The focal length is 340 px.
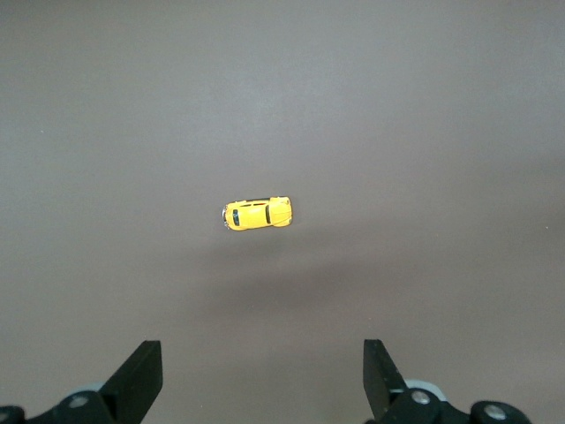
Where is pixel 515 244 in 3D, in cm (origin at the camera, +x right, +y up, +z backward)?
(39.1, -4.8, -57.7)

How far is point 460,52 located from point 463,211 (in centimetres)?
24.9

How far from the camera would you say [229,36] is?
1.666 ft

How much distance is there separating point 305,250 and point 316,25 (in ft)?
1.141

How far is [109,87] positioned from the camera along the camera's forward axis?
51.5 cm

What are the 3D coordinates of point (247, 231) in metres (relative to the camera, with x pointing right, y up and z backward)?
(-0.061, -0.026, -0.561)

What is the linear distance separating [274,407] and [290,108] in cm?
52.2

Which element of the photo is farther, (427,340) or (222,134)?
(427,340)

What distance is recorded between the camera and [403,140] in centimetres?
54.2

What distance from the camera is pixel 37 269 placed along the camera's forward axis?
0.561m

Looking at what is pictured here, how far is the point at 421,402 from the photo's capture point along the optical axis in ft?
0.328

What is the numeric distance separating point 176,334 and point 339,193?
36.7 centimetres

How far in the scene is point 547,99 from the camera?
53.7cm

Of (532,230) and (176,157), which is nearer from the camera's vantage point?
(176,157)

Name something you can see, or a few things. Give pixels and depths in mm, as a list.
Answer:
- yellow beetle car [256,213]: 527 mm

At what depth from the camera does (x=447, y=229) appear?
1.866ft

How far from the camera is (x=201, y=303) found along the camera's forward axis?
57.9 centimetres
